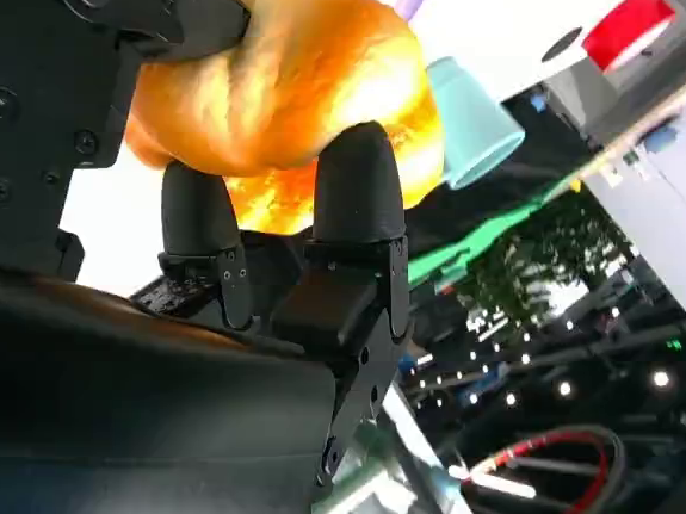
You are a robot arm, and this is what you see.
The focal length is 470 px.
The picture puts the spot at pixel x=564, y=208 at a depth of 4.08 m.
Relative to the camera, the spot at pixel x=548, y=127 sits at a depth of 1.04 m.
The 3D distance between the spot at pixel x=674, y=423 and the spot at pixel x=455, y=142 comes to 5.04 m.
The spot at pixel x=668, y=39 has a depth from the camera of 1.76 m.
